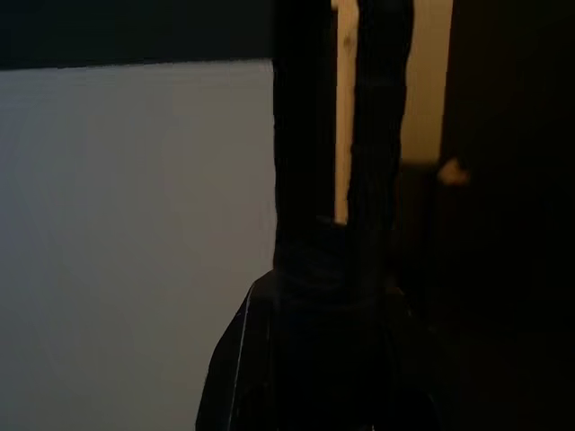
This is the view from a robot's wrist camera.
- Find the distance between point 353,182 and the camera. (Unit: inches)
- 2.4in
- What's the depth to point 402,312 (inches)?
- 2.9in
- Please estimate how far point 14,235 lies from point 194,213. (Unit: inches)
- 6.6in
